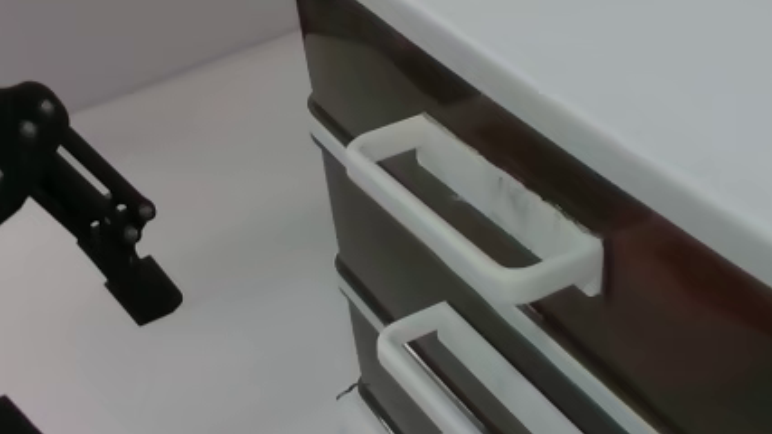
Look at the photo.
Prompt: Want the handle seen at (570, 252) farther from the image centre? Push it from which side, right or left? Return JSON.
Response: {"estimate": "left"}

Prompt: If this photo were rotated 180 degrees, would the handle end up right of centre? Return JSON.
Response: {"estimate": "no"}

